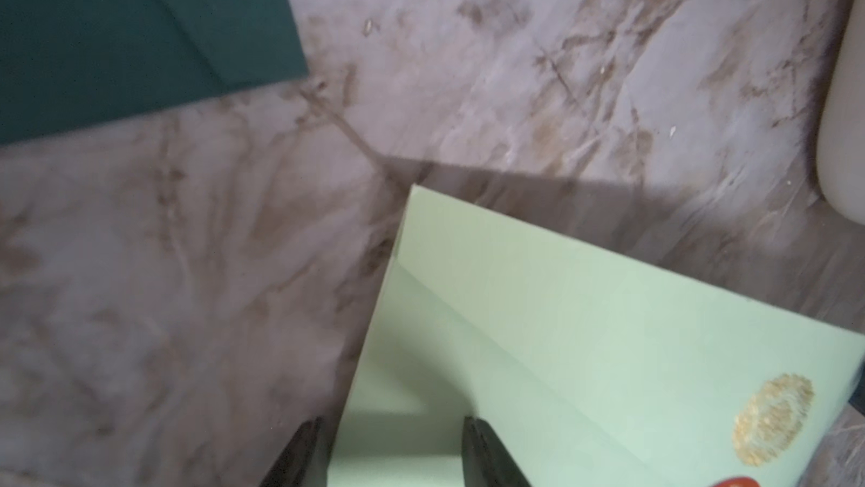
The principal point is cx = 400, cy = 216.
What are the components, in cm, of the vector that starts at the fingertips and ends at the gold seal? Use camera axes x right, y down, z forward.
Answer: (15.2, 2.3, 5.3)
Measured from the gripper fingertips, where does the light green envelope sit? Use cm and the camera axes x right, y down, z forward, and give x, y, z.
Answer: (6.8, -1.2, 2.0)
